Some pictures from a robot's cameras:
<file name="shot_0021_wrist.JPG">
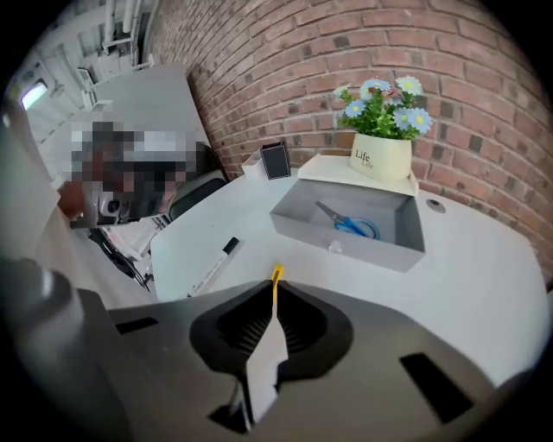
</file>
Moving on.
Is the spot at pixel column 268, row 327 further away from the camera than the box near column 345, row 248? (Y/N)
N
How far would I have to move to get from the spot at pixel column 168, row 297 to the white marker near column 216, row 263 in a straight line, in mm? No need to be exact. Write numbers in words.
one hundred thirty-eight millimetres
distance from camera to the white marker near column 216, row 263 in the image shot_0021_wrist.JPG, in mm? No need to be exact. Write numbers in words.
two hundred twenty-five millimetres
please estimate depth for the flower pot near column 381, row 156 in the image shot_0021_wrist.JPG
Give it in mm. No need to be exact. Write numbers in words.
one hundred seventy-eight millimetres
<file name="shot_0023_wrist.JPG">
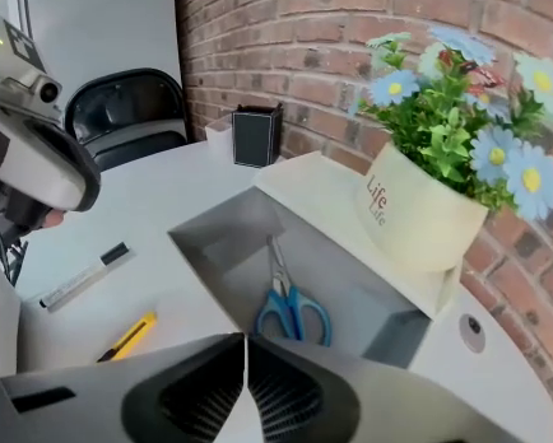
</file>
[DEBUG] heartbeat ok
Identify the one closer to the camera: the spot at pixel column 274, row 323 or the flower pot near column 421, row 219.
the flower pot near column 421, row 219
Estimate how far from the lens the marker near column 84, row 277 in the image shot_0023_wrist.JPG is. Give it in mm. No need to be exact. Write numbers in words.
one hundred sixty-eight millimetres
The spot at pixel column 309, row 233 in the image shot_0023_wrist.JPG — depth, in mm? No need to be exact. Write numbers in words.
two hundred twenty-seven millimetres
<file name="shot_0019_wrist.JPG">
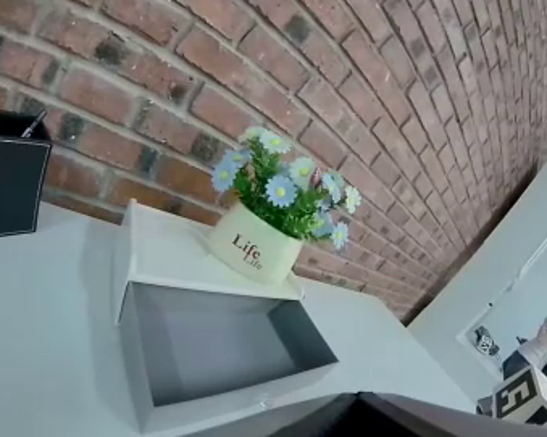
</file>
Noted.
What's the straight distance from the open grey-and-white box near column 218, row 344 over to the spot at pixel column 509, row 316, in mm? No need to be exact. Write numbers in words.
two thousand seventeen millimetres
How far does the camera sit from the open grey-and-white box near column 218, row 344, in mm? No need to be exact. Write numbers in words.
two hundred eighty-two millimetres
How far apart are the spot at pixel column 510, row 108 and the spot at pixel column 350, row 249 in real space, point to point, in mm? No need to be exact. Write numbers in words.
seven hundred ninety-seven millimetres
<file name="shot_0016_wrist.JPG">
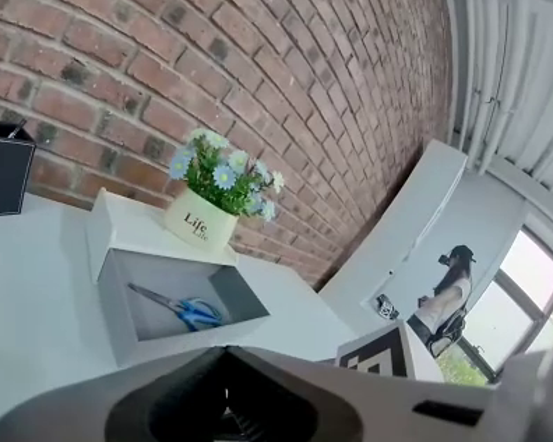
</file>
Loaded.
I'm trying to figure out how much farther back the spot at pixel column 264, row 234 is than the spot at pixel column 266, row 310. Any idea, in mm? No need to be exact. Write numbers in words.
four hundred eighteen millimetres
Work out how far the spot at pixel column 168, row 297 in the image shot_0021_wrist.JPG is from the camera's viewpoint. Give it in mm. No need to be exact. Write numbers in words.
one hundred ninety-six millimetres
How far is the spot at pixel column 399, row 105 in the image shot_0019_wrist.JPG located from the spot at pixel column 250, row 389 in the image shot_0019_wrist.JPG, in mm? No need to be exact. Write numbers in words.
five hundred eighty-six millimetres
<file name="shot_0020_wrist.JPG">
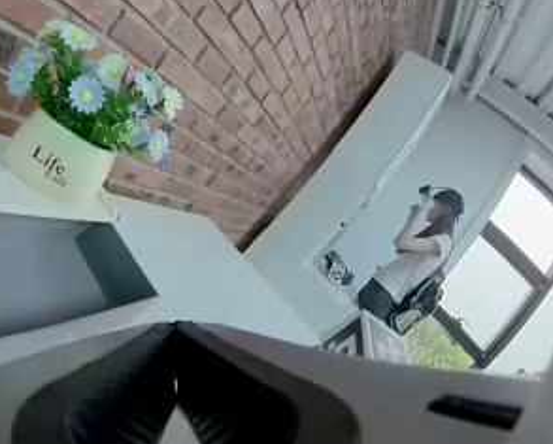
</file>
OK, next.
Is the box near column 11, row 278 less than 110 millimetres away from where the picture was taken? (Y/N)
N
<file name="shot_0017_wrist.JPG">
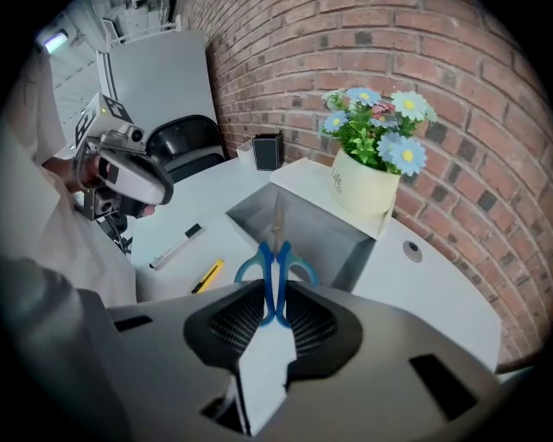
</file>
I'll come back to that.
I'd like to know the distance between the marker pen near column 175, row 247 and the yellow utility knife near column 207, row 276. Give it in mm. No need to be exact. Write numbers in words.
one hundred sixteen millimetres
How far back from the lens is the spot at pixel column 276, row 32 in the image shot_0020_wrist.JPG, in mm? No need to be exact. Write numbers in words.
six hundred sixteen millimetres
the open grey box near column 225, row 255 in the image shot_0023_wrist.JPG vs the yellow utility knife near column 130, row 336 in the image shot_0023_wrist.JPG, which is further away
the open grey box
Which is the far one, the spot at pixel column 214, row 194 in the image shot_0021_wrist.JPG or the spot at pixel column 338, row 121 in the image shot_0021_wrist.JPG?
the spot at pixel column 214, row 194 in the image shot_0021_wrist.JPG
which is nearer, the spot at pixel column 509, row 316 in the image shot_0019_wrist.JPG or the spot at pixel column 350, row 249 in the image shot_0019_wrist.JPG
the spot at pixel column 350, row 249 in the image shot_0019_wrist.JPG
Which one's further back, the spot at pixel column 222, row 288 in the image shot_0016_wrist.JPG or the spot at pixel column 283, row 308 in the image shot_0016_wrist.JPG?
the spot at pixel column 283, row 308 in the image shot_0016_wrist.JPG
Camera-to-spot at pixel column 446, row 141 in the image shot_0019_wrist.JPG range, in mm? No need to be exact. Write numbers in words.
five hundred eighty-six millimetres
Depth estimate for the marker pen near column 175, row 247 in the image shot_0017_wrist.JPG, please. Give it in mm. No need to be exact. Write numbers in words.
two hundred forty millimetres
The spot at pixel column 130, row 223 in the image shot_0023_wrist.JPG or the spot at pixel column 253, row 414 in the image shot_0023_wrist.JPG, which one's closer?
the spot at pixel column 253, row 414 in the image shot_0023_wrist.JPG
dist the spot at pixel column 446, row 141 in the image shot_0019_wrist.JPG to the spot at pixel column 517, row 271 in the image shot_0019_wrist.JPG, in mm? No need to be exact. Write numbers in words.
eight hundred seventy-five millimetres
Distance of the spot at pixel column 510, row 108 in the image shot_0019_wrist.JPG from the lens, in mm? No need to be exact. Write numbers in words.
five hundred ninety-six millimetres
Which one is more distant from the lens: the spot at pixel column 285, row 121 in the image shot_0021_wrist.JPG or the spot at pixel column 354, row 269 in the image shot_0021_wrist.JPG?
the spot at pixel column 285, row 121 in the image shot_0021_wrist.JPG
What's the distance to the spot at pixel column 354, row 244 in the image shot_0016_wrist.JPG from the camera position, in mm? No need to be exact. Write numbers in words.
one thousand four hundred forty-two millimetres
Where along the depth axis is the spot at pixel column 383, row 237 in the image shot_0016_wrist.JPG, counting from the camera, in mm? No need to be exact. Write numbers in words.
one thousand three hundred fourteen millimetres
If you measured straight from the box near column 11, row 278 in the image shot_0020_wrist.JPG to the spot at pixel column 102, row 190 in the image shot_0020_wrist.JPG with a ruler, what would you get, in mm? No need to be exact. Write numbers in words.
one hundred seventy-three millimetres
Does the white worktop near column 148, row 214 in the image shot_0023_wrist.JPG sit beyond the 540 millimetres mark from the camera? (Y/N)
N
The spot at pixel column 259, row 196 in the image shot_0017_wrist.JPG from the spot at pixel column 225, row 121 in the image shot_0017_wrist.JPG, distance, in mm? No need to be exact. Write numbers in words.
seven hundred ninety-six millimetres
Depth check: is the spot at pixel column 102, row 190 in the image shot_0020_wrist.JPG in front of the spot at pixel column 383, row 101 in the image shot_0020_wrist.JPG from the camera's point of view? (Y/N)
Y
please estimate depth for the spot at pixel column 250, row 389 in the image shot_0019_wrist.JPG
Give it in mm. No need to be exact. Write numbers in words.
one hundred ninety millimetres
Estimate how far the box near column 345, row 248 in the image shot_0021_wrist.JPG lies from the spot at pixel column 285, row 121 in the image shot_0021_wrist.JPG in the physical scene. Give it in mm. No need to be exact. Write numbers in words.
four hundred eighty-five millimetres
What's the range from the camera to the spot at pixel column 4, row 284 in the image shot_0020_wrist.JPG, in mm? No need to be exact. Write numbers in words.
one hundred eighty-five millimetres
